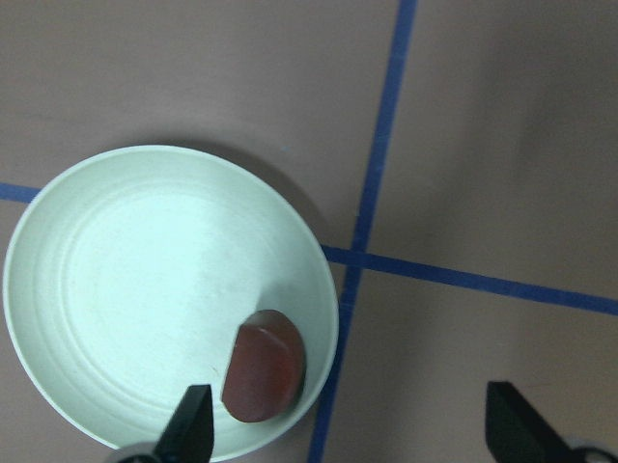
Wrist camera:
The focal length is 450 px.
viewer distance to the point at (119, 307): 29 centimeters
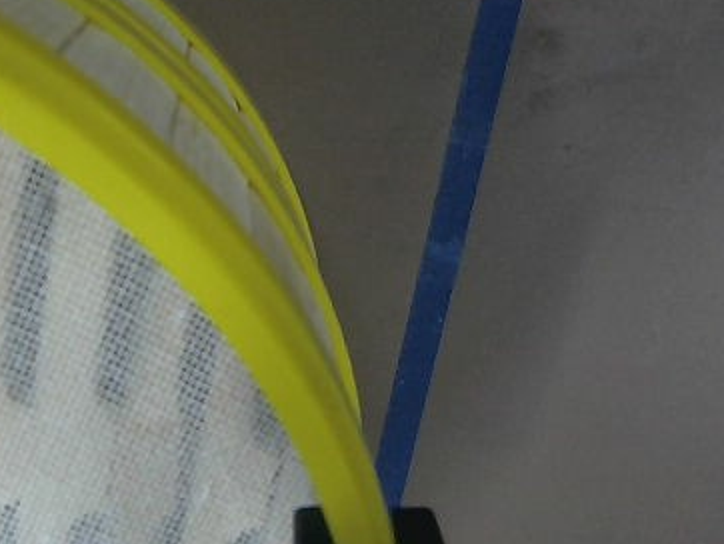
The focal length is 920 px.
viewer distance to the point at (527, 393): 26 centimeters
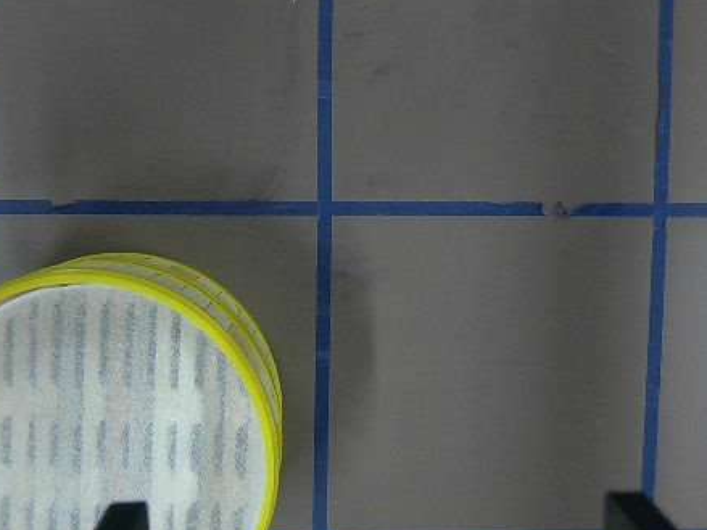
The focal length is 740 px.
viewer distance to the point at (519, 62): 52 centimeters
